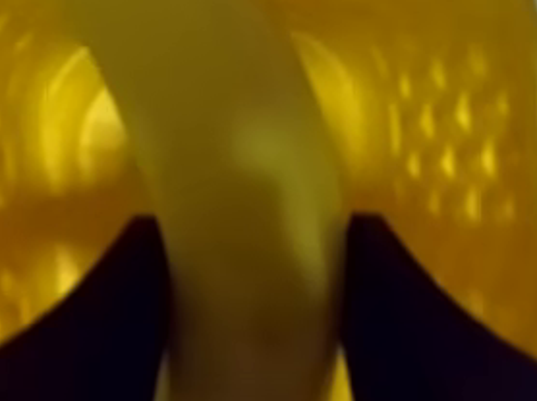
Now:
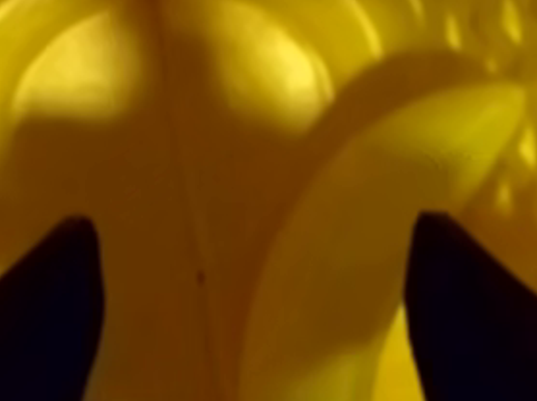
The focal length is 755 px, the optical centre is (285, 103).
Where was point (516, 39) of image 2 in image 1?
[442, 86]
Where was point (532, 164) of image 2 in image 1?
[449, 175]
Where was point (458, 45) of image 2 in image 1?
[406, 93]
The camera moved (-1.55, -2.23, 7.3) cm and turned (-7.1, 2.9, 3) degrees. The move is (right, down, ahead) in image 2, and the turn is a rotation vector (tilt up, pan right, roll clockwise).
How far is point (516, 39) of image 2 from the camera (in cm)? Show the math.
Same point in image 1: (442, 86)
Lens distortion: too large to triangulate
Depth ≈ 16.3 cm
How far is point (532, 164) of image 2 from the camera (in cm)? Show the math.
Same point in image 1: (449, 175)
Lens distortion: too large to triangulate
Depth ≈ 16.5 cm
